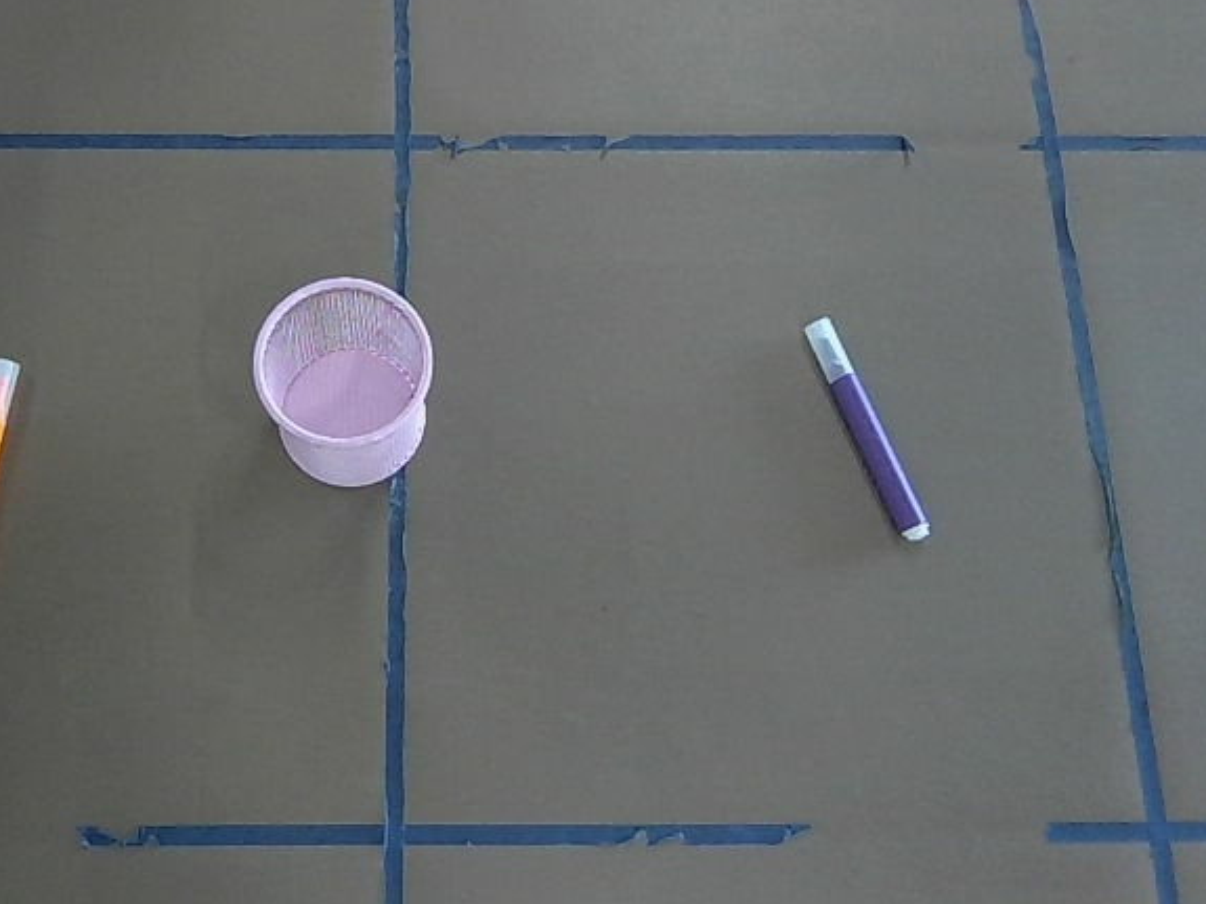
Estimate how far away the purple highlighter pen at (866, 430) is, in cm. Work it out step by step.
Edge pixels: (814, 320), (918, 540)
Physical span ≈ 13.6 cm
Span in pixels = √((918 − 814)² + (540 − 320)²) = 243 px
Focal length ≈ 1470 px
Distance = focal length × physical span / span in pixels = 1470 × 13.6 / 243 = 82.3 cm
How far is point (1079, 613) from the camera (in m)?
0.798
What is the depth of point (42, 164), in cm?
89.1
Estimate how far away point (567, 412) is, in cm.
83.4
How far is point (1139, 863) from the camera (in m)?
0.757
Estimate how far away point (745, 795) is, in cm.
76.5
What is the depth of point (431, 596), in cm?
79.6
